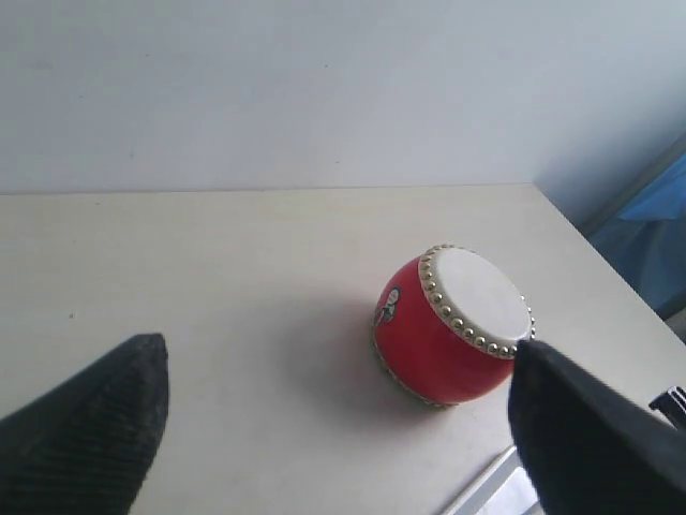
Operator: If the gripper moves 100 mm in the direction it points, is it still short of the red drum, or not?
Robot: yes
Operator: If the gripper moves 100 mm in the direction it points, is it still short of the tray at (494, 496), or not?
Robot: yes
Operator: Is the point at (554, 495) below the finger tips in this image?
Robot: yes
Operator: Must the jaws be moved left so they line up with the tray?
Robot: no
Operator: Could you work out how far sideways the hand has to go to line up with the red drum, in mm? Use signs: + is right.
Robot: 88
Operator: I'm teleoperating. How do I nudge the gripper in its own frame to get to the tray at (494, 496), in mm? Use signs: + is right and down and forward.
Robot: [130, 299, 248]
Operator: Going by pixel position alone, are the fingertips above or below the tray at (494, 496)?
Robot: above
